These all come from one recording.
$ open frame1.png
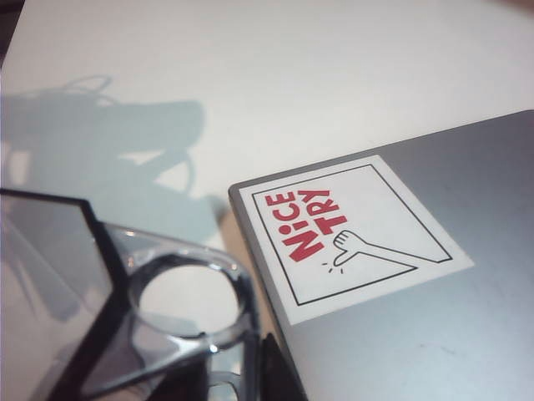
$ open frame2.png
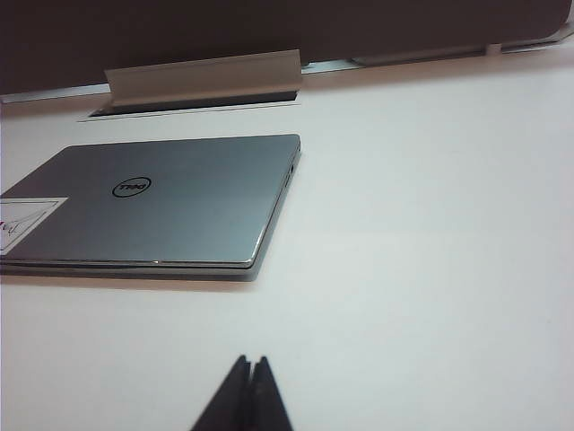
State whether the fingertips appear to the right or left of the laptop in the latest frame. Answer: right
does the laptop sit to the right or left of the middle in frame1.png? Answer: right
